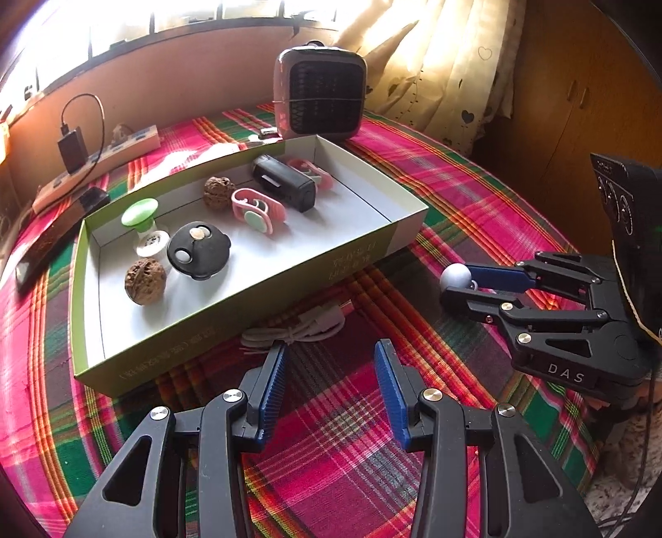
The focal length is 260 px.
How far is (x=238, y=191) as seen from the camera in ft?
0.607

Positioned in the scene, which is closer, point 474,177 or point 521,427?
point 521,427

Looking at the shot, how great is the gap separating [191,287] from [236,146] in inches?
8.64

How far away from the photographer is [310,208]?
0.205 meters

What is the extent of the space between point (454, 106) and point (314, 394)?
0.907 m

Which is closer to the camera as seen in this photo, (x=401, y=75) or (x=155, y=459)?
(x=155, y=459)

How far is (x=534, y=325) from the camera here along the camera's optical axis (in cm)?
10.0

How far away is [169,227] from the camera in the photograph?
0.576 feet

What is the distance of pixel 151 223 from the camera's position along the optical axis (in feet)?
0.500

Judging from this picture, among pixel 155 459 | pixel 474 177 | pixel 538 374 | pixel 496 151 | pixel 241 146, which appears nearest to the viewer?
pixel 155 459

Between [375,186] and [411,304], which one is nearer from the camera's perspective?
[411,304]

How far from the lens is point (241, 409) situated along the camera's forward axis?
7.3 cm

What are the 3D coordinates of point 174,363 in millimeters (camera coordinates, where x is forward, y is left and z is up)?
(110, 81, -43)

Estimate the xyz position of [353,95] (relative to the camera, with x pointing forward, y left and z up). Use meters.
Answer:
(0.256, -0.028, 0.231)

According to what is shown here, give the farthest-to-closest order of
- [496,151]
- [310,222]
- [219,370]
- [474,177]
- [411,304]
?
[496,151] > [474,177] > [310,222] > [411,304] > [219,370]

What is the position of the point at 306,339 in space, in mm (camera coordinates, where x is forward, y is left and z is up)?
(137, 13, -32)

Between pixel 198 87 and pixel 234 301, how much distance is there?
20.36 inches

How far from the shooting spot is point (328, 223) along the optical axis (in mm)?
197

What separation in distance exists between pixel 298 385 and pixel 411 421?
0.222 feet

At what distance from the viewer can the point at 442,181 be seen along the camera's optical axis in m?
0.278

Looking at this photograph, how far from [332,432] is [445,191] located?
0.270 meters

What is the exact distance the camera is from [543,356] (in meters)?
0.081

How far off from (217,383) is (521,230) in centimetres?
34.0
